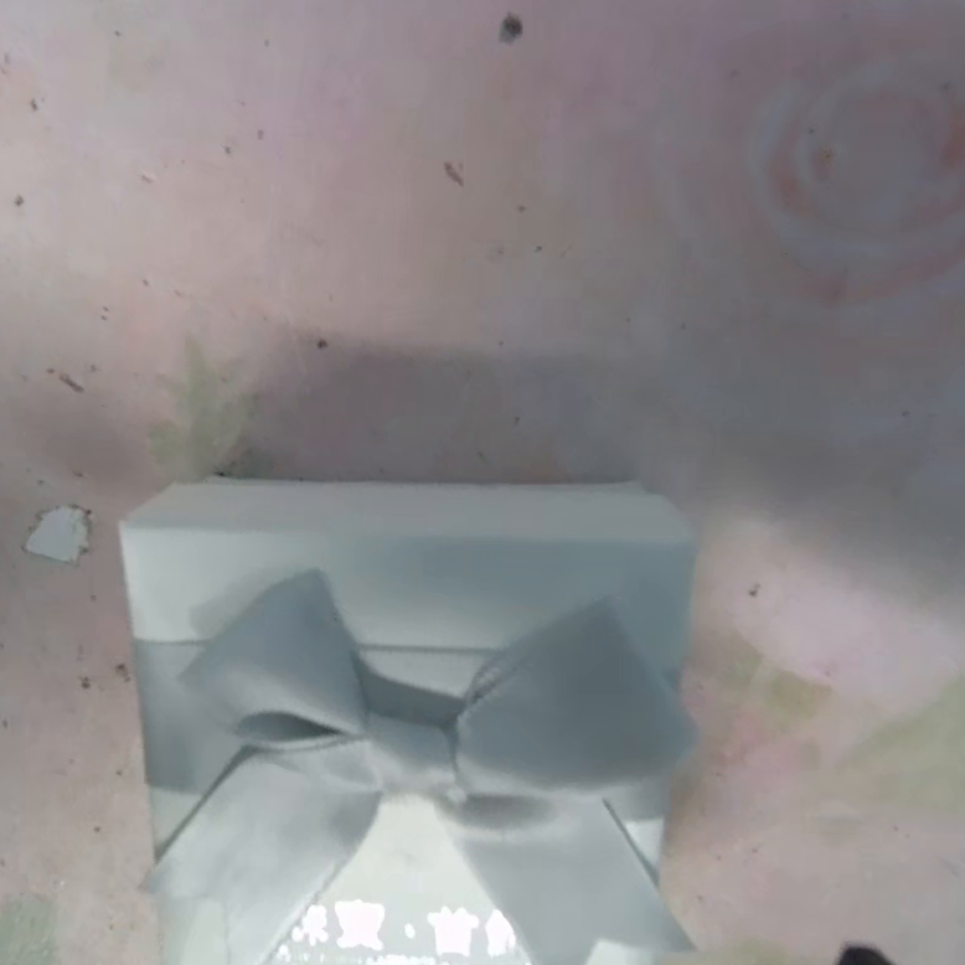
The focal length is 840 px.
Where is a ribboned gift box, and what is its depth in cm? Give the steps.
Pixel: (321, 602)
Endpoints: (145, 762), (671, 770)
Size in pixels = sqrt((671 - 145)^2 + (770 - 762)^2) = 526 px
True size: about 7.3 cm
Depth = focal length * true size / size in pixels = 840 * 7.3 / 526 = 11.7 cm
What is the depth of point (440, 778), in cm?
11.4
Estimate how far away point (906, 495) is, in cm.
13.4
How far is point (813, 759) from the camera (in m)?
0.146
